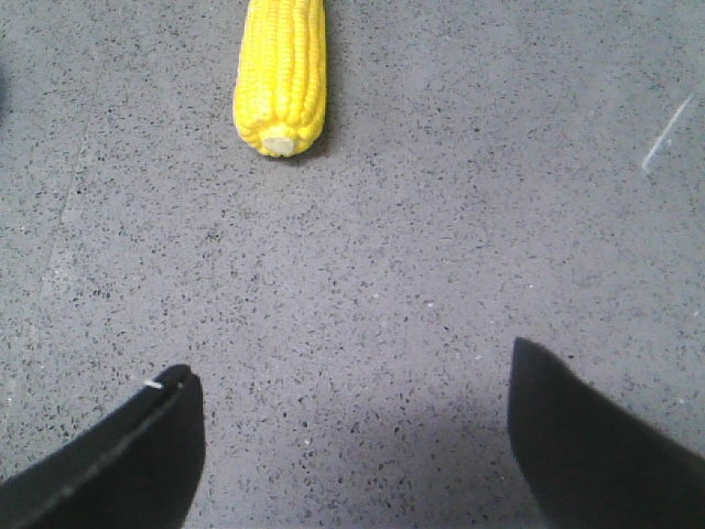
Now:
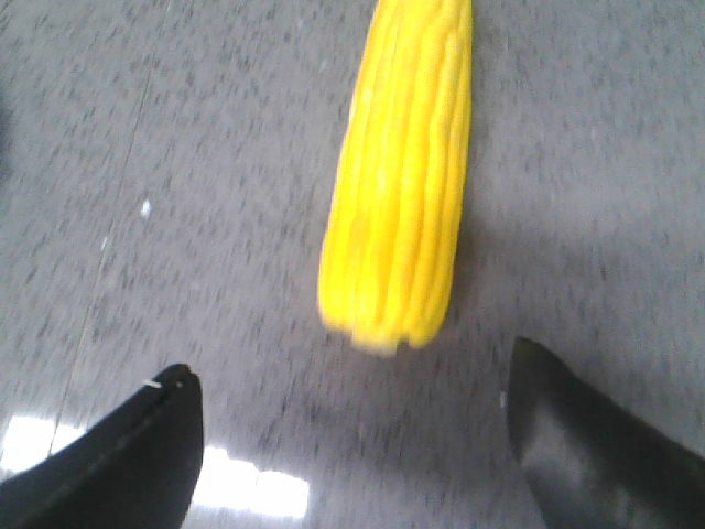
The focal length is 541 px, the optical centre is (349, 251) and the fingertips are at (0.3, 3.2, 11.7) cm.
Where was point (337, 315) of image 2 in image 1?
[246, 122]
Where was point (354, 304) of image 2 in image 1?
[254, 106]
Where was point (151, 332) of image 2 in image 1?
[121, 182]
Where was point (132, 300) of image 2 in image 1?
[105, 169]
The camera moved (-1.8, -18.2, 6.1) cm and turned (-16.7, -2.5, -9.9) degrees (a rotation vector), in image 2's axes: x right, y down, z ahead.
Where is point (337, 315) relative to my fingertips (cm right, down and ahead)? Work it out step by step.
In image 1: (246, 122)
Lens distortion: small
Corrected for the turn = (246, 122) rotated by (16.7, 2.5, 9.9) degrees = (300, -77)
Shift in y = -77 - 315 = -392 px
Pixels from centre = -77 - 251 = -328 px
Depth = (focal length * move down - pixels from centre * move ahead) / shift = (541 * (-18.2) - (-328) * 6.1) / (-392) = (-9846.2 - (-2000.8)) / (-392) = -7845.4 / (-392) = 20.0 cm
Right of the camera = (x - centre x) * depth / focal length = (337 - 349) * 20.0 / 541 = -0.4 cm
Down from the camera = (y - centre y) * depth / focal length = (315 - 251) * 20.0 / 541 = 2.4 cm
Offset = (right, down, depth) - fingertips = (-0.4, 2.4, 20.0) - (0.3, 3.2, 11.7) = (-0.7, -0.8, 8.3) cm
If I closed now, would that point be between the fingertips? no
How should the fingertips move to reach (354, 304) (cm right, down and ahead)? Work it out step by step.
In image 1: (254, 106)
Lens distortion: small
Corrected for the turn = (254, 106) rotated by (16.7, 2.5, 9.9) degrees = (311, -96)
Shift in y = -96 - 304 = -400 px
Pixels from centre = -96 - 251 = -347 px
Depth = (focal length * move down - pixels from centre * move ahead) / shift = (541 * (-18.2) - (-347) * 6.1) / (-400) = (-9846.2 - (-2116.7)) / (-400) = -7729.5 / (-400) = 19.3 cm
Right of the camera = (x - centre x) * depth / focal length = (354 - 349) * 19.3 / 541 = 0.2 cm
Down from the camera = (y - centre y) * depth / focal length = (304 - 251) * 19.3 / 541 = 1.9 cm
Offset = (right, down, depth) - fingertips = (0.2, 1.9, 19.3) - (0.3, 3.2, 11.7) = (-0.1, -1.3, 7.6) cm
If I closed now, would that point be between the fingertips? no
